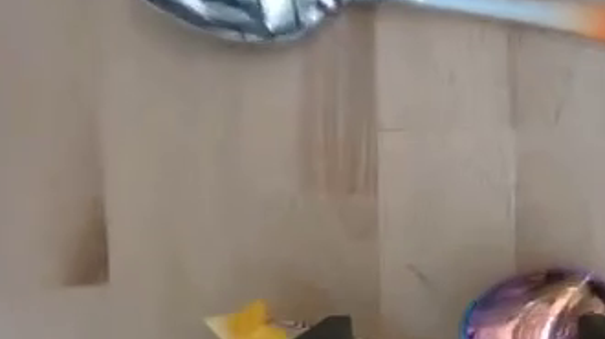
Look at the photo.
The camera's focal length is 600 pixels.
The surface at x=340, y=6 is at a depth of 20 cm.
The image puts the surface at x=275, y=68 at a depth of 21 cm.
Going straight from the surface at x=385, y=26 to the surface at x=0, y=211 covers 15 cm.
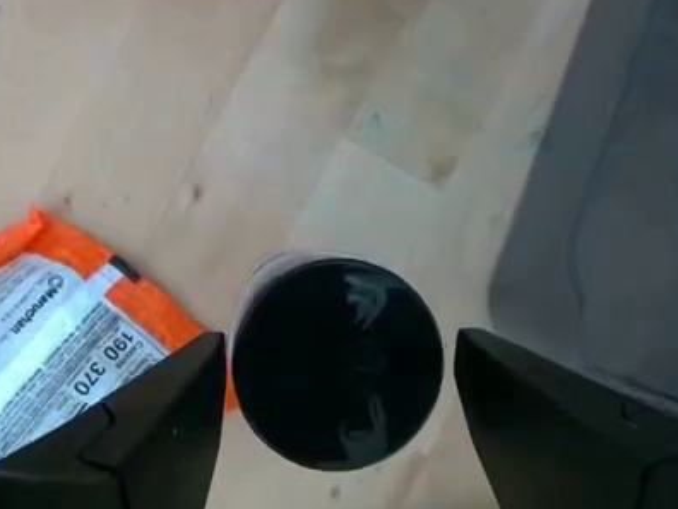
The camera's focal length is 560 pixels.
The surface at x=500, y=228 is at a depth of 24 cm.
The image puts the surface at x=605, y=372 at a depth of 24 cm.
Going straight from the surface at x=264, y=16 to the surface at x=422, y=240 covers 11 cm.
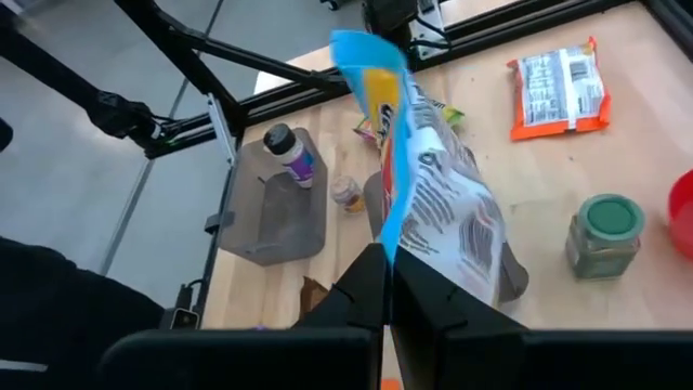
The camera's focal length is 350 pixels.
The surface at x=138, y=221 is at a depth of 219 cm.
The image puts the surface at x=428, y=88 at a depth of 61 cm.
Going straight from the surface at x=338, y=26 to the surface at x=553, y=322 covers 246 cm.
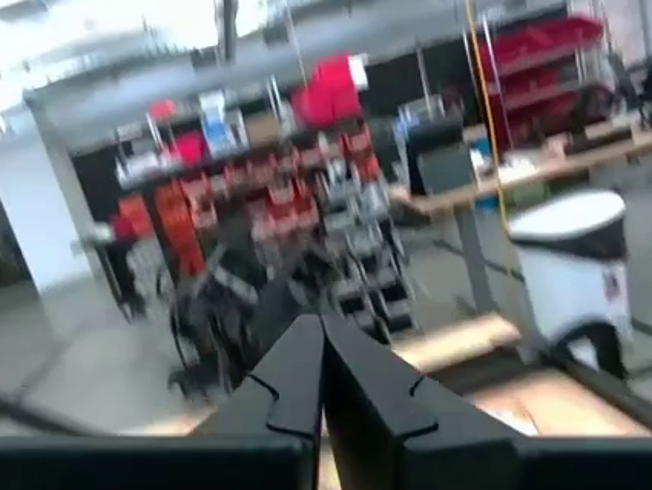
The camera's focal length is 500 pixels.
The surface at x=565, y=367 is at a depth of 64 cm.
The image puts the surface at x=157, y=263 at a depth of 259 cm.
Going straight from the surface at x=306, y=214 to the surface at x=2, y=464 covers 222 cm.
